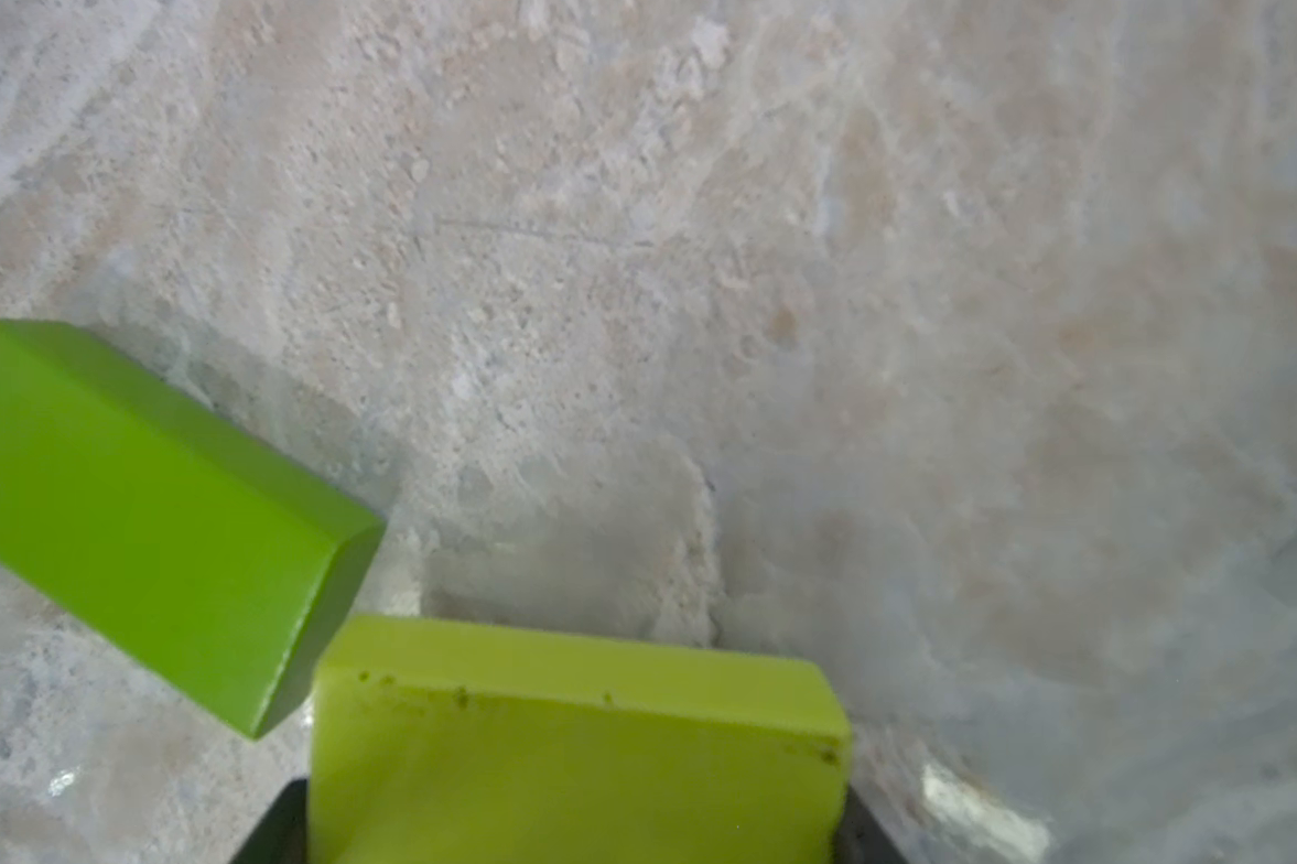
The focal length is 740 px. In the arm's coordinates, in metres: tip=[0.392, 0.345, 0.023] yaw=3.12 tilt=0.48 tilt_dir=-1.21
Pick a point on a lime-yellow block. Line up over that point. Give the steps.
Lime-yellow block: pixel (576, 798)
Where the gripper would land: (576, 816)
Gap right in the picture ≈ 0.004 m
Gap up in the picture ≈ 0.013 m
Picture right, in the arm's axes = (cos(yaw), sin(yaw)) = (cos(3.12), sin(3.12)) = (-1.000, 0.022)
Picture up, in the arm's axes = (-sin(yaw), cos(yaw)) = (-0.022, -1.000)
Move = gap right × picture right + gap up × picture up = 0.004 × (-1.000, 0.022) + 0.013 × (-0.022, -1.000) = (-0.004, -0.013) m
Goal = tip + move = (0.392, 0.345) + (-0.004, -0.013) = (0.388, 0.332) m
Distance to move = √((-0.004)² + (-0.013)²) = 0.014 m
Lined up already (within 0.02 m)? 0.014 < 0.02, so yes
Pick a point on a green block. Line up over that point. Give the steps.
Green block: pixel (147, 522)
Where the gripper would land: (576, 816)
Gap right in the picture ≈ -0.059 m
Gap up in the picture ≈ 0.034 m
Picture right, in the arm's axes = (cos(yaw), sin(yaw)) = (cos(3.12), sin(3.12)) = (-1.000, 0.022)
Picture up, in the arm's axes = (-sin(yaw), cos(yaw)) = (-0.022, -1.000)
Move = gap right × picture right + gap up × picture up = -0.059 × (-1.000, 0.022) + 0.034 × (-0.022, -1.000) = (0.058, -0.035) m
Goal = tip + move = (0.392, 0.345) + (0.058, -0.035) = (0.450, 0.310) m
Distance to move = √(0.058² + (-0.035)²) = 0.068 m
Lined up already (within 0.02 m)? 0.068 ≥ 0.02, so no
